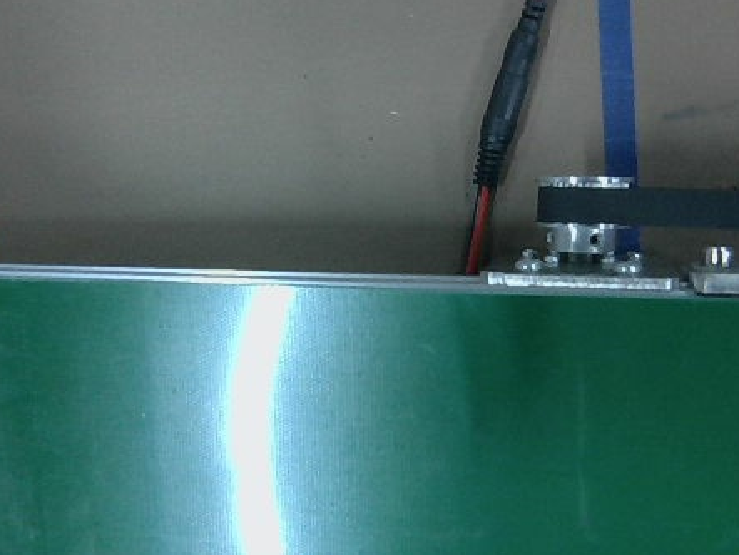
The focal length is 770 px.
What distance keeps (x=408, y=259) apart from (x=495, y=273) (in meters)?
0.08

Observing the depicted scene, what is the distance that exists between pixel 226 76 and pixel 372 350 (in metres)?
0.13

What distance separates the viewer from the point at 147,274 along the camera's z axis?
0.22 metres

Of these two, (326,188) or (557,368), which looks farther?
(326,188)

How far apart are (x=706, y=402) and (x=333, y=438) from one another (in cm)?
9.8

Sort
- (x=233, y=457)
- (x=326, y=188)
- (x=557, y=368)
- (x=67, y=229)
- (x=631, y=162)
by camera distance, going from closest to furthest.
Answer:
(x=557, y=368), (x=233, y=457), (x=631, y=162), (x=326, y=188), (x=67, y=229)

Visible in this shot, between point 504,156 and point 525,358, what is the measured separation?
8.2 cm

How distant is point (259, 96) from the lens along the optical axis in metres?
0.28

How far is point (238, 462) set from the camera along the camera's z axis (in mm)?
222

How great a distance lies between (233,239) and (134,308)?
2.64 inches

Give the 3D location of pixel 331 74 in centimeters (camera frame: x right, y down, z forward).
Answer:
(-1.3, -7.0, 26.9)

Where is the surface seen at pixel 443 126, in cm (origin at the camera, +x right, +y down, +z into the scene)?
(2.5, -5.1, 26.1)

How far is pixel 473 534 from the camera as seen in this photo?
205 millimetres

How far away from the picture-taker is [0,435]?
24.3cm

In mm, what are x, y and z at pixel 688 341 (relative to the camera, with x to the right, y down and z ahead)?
(78, 16, 183)

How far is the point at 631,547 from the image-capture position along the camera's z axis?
7.61 inches

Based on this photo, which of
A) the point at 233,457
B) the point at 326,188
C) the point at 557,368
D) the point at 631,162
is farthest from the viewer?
the point at 326,188

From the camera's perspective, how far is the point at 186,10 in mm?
280

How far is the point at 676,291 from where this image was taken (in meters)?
0.18

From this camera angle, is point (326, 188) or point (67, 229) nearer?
point (326, 188)

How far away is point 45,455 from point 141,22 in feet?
0.50

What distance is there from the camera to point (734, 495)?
0.18 meters

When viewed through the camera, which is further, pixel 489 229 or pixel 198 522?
pixel 489 229
